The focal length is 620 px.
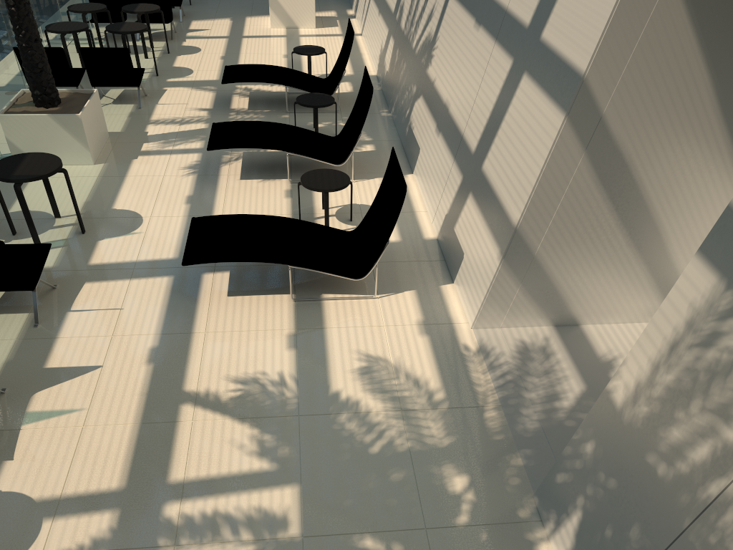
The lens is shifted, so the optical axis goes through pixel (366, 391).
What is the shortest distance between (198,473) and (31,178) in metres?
3.83

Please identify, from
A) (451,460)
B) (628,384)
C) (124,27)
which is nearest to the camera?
(628,384)

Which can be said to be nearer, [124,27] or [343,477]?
[343,477]

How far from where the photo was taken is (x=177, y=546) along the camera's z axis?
13.2 feet

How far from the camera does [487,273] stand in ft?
18.4

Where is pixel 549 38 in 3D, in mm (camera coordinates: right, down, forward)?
(1457, -2810, 4973)

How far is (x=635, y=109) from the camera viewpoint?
4.60 m

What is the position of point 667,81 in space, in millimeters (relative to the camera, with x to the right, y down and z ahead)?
(2163, -2226, 4484)

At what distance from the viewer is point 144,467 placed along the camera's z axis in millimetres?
4497

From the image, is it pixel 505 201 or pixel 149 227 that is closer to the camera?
pixel 505 201

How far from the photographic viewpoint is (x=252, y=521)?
4178mm

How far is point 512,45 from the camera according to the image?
223 inches

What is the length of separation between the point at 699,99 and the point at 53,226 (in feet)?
21.2

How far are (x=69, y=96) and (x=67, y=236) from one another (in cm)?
283

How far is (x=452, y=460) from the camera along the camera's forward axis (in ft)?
15.2

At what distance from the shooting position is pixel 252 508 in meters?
4.26

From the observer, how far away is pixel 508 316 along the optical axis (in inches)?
228

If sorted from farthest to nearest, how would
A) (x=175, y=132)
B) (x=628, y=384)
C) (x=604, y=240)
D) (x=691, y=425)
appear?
(x=175, y=132) > (x=604, y=240) > (x=628, y=384) > (x=691, y=425)

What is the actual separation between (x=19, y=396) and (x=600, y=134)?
195 inches

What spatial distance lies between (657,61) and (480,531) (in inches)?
138

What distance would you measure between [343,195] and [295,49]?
4608 millimetres

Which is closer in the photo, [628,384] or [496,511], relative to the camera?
[628,384]

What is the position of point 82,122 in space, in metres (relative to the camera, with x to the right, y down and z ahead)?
(-3.59, -3.40, 7.90)
